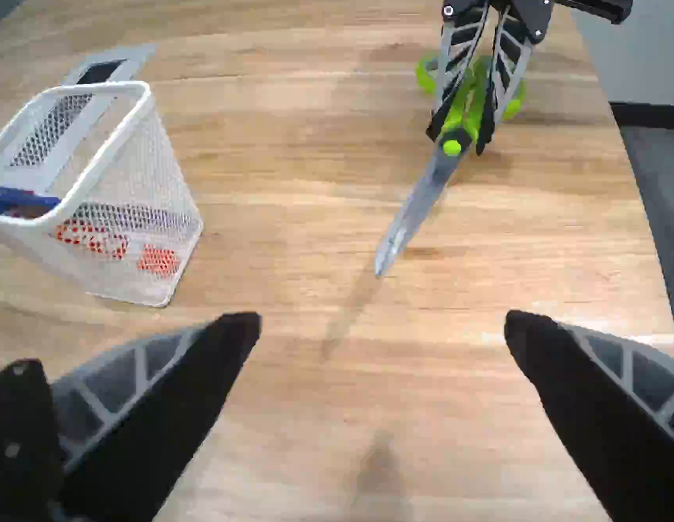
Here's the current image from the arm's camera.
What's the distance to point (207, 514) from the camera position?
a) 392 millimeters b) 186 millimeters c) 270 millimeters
b) 186 millimeters

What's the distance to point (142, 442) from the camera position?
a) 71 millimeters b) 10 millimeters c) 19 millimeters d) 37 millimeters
a) 71 millimeters

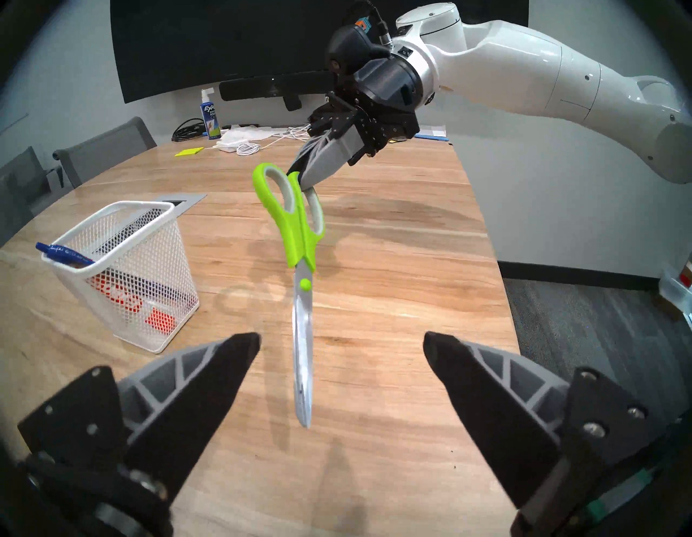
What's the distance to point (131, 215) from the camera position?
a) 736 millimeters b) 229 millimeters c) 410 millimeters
b) 229 millimeters

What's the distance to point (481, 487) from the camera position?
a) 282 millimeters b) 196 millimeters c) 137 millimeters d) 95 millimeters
c) 137 millimeters

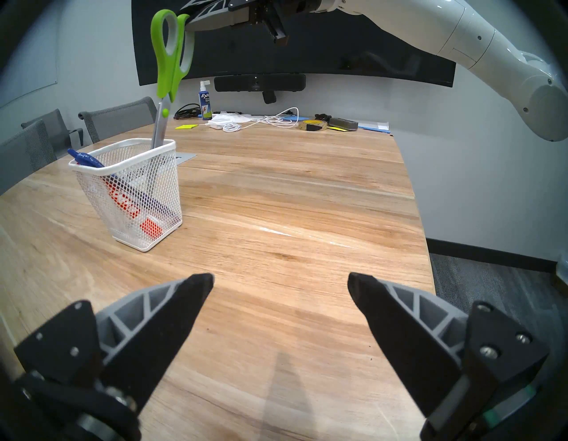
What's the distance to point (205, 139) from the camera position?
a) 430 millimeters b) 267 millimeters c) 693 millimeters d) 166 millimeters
c) 693 millimeters

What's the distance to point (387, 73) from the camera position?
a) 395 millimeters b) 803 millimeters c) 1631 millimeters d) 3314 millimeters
b) 803 millimeters

